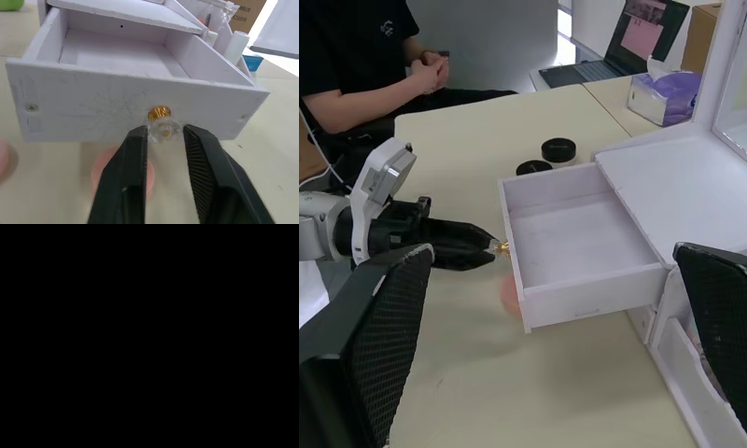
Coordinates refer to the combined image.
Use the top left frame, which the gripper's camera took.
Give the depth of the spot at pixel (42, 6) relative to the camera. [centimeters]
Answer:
I'd say 15 centimeters.
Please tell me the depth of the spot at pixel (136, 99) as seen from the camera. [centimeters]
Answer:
10 centimeters.
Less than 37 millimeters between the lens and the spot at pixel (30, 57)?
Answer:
no
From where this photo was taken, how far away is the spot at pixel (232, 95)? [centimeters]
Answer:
It's 11 centimeters away.
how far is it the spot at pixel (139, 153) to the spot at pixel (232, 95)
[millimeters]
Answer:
About 76 millimeters apart.
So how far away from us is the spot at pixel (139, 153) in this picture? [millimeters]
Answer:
It's about 69 millimeters away.
